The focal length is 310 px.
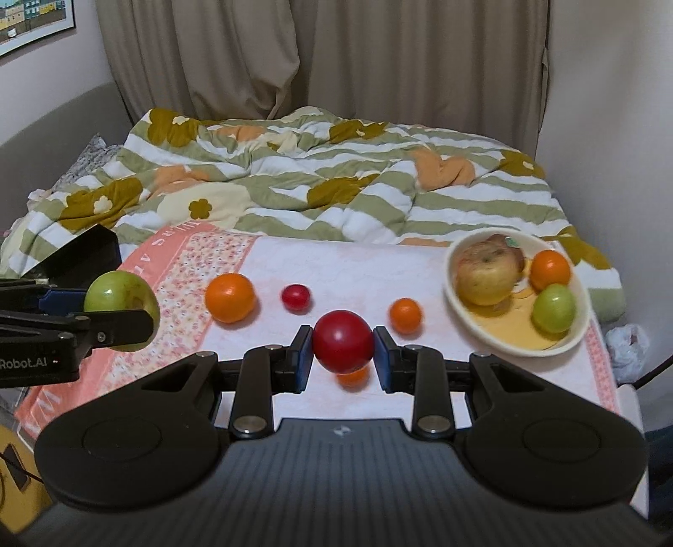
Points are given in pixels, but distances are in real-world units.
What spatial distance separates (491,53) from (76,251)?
1.69m

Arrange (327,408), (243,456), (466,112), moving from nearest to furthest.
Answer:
(243,456), (327,408), (466,112)

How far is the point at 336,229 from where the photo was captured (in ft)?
2.22

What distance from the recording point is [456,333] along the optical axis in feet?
1.04

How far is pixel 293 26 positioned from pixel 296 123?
0.43 m

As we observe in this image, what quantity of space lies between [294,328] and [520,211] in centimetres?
73.2

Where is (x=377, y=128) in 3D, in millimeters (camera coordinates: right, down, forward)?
(150, -527, 1193)

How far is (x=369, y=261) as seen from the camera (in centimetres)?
40.1

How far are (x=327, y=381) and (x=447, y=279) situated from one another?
164mm

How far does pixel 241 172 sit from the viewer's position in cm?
95.9

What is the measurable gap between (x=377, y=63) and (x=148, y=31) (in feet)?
3.77

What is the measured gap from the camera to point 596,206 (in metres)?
0.76

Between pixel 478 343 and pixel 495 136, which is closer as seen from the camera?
pixel 478 343

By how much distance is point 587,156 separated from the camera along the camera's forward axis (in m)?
0.78

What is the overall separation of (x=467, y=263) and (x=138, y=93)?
1.75 metres

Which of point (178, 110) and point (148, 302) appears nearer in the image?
point (148, 302)

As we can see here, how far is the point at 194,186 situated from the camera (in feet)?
2.71

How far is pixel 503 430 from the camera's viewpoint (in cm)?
5.0

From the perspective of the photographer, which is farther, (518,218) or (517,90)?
(517,90)

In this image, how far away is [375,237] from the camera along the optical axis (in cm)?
69.6

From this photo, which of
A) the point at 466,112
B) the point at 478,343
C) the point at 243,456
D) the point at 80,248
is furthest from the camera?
the point at 466,112

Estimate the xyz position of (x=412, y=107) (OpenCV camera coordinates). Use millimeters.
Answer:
(329, -699, 1302)

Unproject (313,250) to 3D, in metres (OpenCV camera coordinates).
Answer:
(-0.035, -0.011, 0.419)
